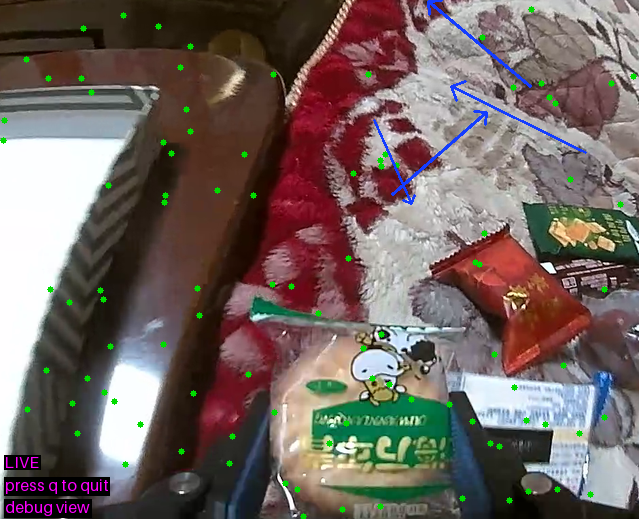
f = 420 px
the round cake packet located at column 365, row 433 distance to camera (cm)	9.5
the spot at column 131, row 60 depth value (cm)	27.1
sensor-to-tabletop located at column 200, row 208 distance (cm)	20.4
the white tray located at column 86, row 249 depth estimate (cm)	15.1
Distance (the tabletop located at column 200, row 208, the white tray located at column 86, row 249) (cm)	6.7
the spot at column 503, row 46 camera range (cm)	34.3
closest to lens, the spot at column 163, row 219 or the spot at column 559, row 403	spot at column 559, row 403
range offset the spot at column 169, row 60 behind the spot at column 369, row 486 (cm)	18.2
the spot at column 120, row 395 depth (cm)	14.9
